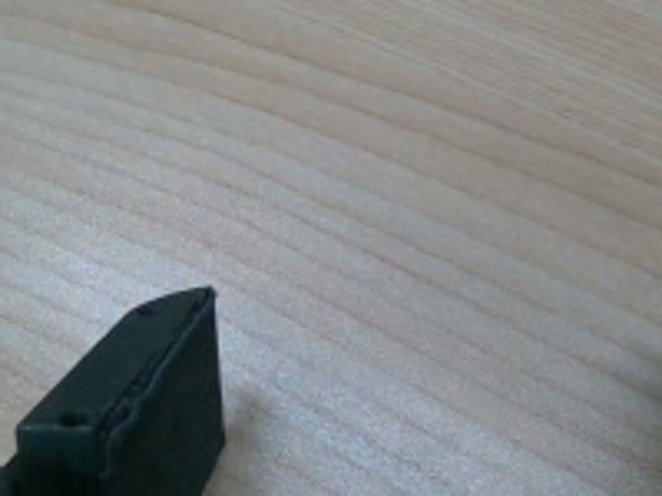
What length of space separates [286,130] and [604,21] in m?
0.070

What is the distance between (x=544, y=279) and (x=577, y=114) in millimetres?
37

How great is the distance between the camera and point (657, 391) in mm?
103

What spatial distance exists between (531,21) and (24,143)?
10.2cm

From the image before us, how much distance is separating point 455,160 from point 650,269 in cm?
3.9

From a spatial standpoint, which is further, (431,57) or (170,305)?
(431,57)

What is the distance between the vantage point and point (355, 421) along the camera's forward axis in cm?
10.5

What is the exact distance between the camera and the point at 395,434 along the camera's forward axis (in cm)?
10.3

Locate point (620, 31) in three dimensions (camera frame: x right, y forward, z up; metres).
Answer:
(0.059, 0.144, 0.044)

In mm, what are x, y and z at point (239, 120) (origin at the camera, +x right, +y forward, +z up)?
(-17, 140, 24)

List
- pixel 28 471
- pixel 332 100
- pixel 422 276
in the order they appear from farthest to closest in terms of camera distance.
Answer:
pixel 332 100 → pixel 422 276 → pixel 28 471

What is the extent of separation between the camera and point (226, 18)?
0.512ft

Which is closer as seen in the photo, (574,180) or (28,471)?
(28,471)

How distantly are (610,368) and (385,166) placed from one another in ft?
0.173

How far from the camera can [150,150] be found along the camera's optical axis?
0.451 ft

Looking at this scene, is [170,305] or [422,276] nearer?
[170,305]

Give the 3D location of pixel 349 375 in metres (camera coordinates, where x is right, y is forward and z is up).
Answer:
(0.003, 0.109, -0.019)

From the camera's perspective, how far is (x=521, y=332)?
11.0 centimetres

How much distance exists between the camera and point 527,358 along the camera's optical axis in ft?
0.353

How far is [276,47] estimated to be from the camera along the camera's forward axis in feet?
0.492

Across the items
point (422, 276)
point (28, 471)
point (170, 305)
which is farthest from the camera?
point (422, 276)

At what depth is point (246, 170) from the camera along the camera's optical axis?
133mm
